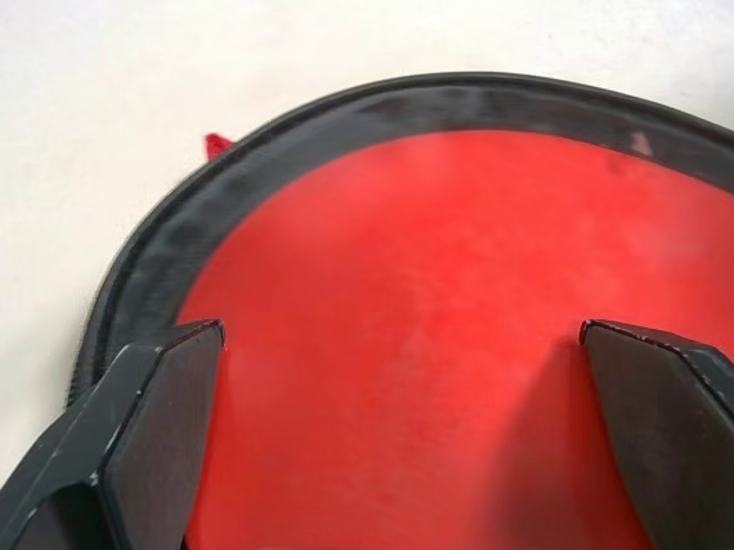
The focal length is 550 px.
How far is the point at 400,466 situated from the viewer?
0.093 m

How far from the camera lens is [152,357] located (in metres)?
0.074

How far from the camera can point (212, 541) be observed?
8.5 centimetres

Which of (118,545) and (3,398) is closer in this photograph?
(118,545)

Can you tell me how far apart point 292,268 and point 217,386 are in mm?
31

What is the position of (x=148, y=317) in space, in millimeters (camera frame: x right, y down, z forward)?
(-44, 9, 110)

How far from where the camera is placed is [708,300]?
116 mm

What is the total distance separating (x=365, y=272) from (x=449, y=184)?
35mm

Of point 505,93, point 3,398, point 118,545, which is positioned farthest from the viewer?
point 505,93

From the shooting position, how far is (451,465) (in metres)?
0.094

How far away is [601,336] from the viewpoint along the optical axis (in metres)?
0.102

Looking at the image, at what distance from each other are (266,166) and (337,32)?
9.1 centimetres

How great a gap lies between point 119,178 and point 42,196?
2.1 centimetres

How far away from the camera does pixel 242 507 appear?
0.088 meters

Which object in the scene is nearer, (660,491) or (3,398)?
(660,491)

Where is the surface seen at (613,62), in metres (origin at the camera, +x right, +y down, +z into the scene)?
(0.087, -0.075, 0.194)

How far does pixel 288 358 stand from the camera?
106mm

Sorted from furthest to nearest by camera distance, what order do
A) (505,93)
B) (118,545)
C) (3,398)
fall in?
(505,93), (3,398), (118,545)

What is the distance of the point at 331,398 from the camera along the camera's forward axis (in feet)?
0.330

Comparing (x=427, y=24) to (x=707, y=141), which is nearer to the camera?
(x=707, y=141)

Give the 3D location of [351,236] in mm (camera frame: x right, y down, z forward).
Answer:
(-3, -9, 125)

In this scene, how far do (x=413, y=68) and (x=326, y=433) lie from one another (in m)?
0.139
